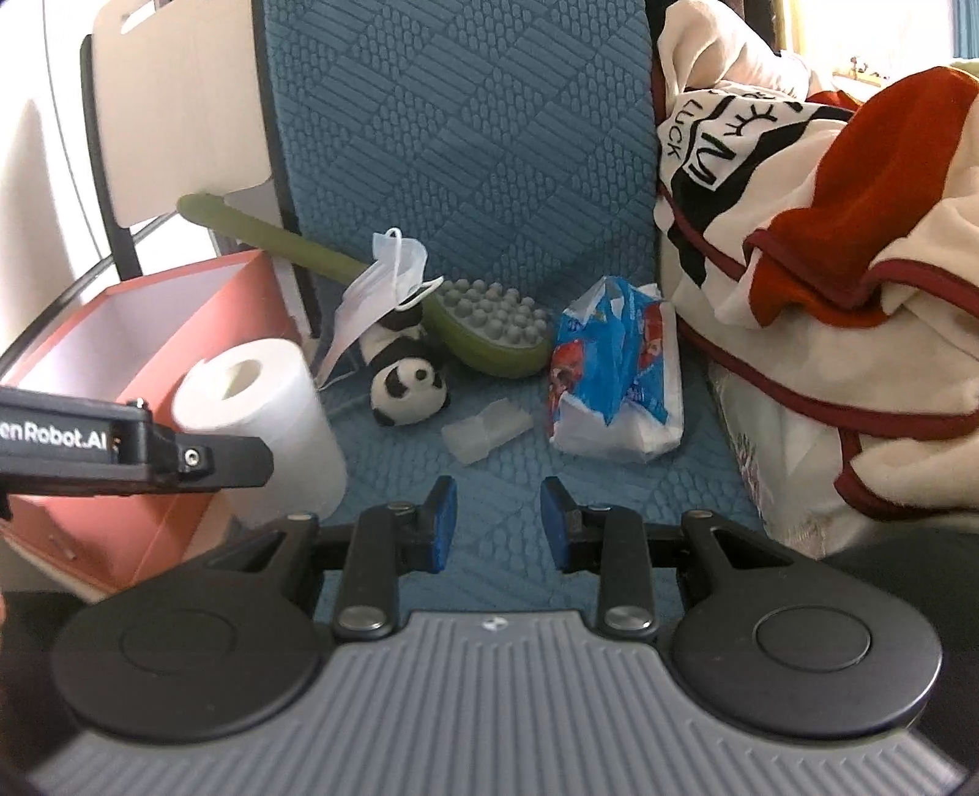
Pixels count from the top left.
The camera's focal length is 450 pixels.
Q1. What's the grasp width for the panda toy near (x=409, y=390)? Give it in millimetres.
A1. 59 millimetres.

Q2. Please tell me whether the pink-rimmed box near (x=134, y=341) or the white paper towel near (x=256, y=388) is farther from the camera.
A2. The pink-rimmed box.

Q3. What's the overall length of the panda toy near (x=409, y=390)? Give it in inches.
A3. 3.4 inches.

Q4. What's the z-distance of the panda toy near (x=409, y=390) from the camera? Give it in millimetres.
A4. 327 millimetres.

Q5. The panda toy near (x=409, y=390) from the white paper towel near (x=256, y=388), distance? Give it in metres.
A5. 0.116 metres.

